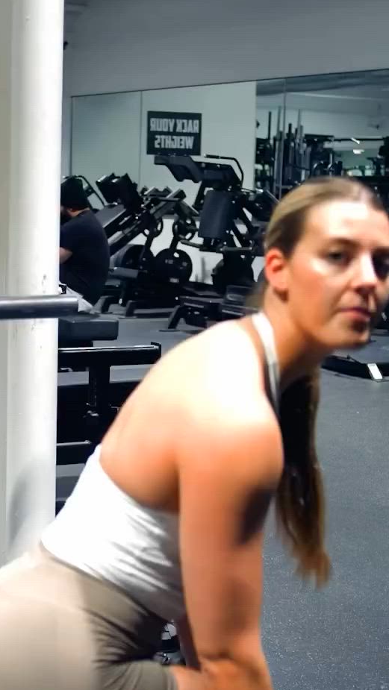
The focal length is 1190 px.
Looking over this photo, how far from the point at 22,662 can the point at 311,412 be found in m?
0.47

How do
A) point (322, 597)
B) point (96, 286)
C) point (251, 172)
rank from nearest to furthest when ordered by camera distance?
1. point (322, 597)
2. point (96, 286)
3. point (251, 172)

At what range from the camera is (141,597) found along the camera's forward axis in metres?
1.32

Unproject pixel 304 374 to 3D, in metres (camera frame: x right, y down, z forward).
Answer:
(0.13, 0.03, 1.39)

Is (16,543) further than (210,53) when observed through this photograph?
No

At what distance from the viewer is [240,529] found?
1.19 meters

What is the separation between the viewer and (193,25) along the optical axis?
12201 mm

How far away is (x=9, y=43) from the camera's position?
219cm

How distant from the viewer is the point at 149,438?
4.13 ft

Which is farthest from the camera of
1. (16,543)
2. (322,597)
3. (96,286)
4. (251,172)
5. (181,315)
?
(251,172)

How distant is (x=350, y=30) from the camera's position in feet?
34.4

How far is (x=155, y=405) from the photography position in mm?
1268

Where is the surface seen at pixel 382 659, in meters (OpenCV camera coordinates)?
(0.50, 0.84, 3.17)

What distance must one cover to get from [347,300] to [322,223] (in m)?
0.09

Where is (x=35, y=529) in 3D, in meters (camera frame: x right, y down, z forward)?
(-0.31, 0.36, 2.29)

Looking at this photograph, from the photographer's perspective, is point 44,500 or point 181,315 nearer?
point 44,500

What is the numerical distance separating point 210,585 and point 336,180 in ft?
1.57

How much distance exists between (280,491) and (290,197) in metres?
0.36

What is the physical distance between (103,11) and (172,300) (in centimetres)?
447

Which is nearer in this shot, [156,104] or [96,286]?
[96,286]

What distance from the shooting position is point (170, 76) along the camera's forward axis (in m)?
12.5

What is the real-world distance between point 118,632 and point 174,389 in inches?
11.2

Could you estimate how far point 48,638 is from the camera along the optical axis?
4.16 feet
